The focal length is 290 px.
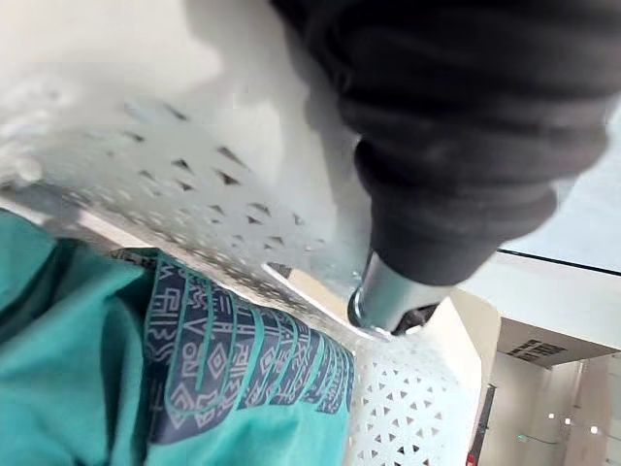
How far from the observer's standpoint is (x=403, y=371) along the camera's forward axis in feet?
0.750

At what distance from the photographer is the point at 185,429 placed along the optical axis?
0.090 m

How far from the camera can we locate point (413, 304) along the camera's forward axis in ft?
0.251

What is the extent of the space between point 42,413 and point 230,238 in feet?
0.223

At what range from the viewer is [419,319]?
0.084 meters

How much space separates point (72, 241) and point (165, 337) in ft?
0.142

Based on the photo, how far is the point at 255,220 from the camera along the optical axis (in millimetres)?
88

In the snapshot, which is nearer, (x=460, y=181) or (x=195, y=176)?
(x=460, y=181)

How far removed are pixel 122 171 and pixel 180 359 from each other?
5.9 cm

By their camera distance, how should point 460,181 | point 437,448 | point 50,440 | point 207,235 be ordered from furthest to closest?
point 437,448, point 207,235, point 50,440, point 460,181

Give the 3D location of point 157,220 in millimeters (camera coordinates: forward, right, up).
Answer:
(119, -66, 9)

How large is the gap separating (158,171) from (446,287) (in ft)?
0.260

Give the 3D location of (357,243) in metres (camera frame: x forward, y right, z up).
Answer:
(0.087, 0.012, 0.000)

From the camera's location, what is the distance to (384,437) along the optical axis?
22.4 cm

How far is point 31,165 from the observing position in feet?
0.310

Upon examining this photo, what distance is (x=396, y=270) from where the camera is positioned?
0.217 feet

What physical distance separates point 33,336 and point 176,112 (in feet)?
0.220

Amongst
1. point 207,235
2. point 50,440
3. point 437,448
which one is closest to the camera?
point 50,440

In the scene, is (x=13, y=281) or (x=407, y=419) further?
(x=407, y=419)

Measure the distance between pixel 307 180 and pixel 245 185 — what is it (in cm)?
1.5

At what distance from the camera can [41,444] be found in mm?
72

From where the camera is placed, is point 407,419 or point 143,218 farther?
point 407,419

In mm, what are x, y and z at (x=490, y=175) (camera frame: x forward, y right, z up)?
(44, 26, 10)
